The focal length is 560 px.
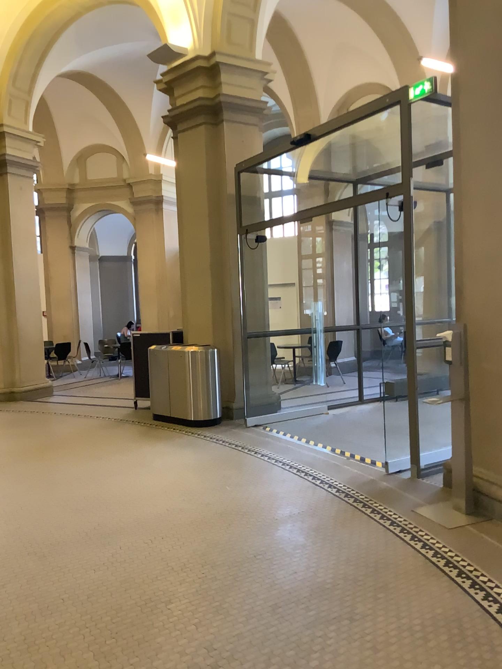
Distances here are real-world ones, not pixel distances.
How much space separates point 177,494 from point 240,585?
155 cm

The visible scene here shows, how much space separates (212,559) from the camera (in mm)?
3297

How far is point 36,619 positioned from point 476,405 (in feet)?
9.65

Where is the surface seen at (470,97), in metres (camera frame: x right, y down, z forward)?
(1.55, -1.62, 3.90)

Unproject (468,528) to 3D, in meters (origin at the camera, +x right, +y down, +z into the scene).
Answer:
(1.42, 1.30, 3.61)

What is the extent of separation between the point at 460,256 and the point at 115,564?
3.09 meters

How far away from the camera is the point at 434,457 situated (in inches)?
186

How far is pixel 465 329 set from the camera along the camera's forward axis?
3.89m

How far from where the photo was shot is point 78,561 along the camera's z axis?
3334mm

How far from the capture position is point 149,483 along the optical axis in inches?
185

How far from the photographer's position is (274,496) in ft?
14.2

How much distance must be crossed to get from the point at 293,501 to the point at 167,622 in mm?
1683

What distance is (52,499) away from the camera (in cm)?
440

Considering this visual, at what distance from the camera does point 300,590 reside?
2906mm

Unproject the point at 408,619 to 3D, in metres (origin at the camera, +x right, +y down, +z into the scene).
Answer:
(0.74, 1.38, 2.62)

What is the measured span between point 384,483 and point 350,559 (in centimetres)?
133

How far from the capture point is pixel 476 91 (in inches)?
152

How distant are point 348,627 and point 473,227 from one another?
275 centimetres
